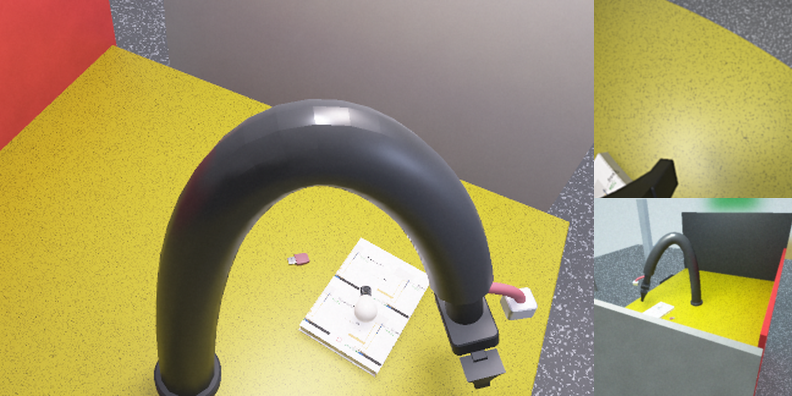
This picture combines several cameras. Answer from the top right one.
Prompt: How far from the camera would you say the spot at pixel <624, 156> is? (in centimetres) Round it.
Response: Around 18 cm.

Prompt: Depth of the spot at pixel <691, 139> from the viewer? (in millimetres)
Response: It's about 164 mm away.

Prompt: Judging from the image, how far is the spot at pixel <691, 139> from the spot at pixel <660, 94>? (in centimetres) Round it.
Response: About 5 cm.

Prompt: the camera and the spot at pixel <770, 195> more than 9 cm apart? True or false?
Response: True

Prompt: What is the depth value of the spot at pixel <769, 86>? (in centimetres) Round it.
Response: Somewhere near 16 cm.

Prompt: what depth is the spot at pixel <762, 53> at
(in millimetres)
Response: It's about 163 mm away.

